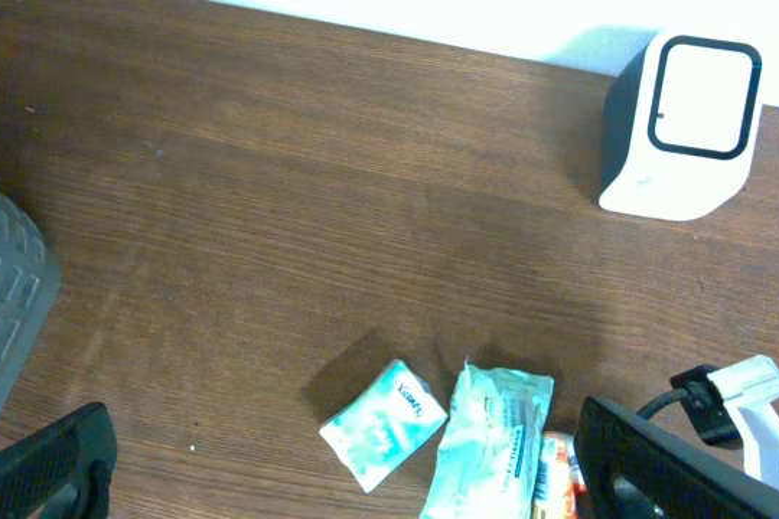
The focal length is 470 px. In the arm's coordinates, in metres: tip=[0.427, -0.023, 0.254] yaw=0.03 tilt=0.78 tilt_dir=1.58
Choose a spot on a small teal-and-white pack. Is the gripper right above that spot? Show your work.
Small teal-and-white pack: at (381, 427)
Going straight down, the gripper lands at: (337, 420)
Error right in the image ≈ 0.030 m
Error up in the image ≈ -0.004 m
Image right, in the arm's axes = (cos(yaw), sin(yaw)) = (cos(0.03), sin(0.03)) = (1.000, 0.030)
Image up, in the arm's axes = (-sin(yaw), cos(yaw)) = (-0.030, 1.000)
Move = error right · image right + error up · image up = 0.030 · (1.000, 0.030) + (-0.004) · (-0.030, 1.000) = (0.030, -0.003) m
Target = tip + move = (0.427, -0.023) + (0.030, -0.003) = (0.457, -0.026) m
Distance to move = √(0.030² + (-0.003)²) = 0.030 m
Lined up (within 0.02 m)? 0.030 ≥ 0.02, so no
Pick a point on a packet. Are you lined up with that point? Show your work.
Packet: at (499, 404)
Going straight down, the gripper lands at: (337, 420)
Error right in the image ≈ 0.108 m
Error up in the image ≈ 0.012 m
Image right, in the arm's axes = (cos(yaw), sin(yaw)) = (cos(0.03), sin(0.03)) = (1.000, 0.030)
Image up, in the arm's axes = (-sin(yaw), cos(yaw)) = (-0.030, 1.000)
Move = error right · image right + error up · image up = 0.108 · (1.000, 0.030) + 0.012 · (-0.030, 1.000) = (0.108, 0.015) m
Target = tip + move = (0.427, -0.023) + (0.108, 0.015) = (0.535, -0.008) m
Distance to move = √(0.108² + 0.015²) = 0.109 m
Lined up (within 0.02 m)? 0.109 ≥ 0.02, so no
